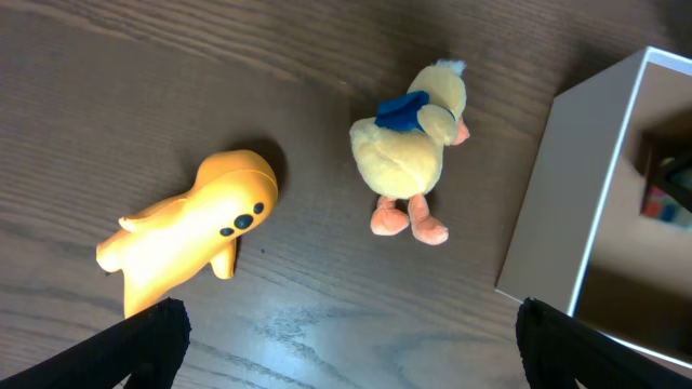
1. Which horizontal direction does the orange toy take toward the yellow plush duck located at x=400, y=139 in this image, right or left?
right
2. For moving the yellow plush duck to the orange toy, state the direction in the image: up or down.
down
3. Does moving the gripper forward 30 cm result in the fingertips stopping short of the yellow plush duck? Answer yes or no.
no
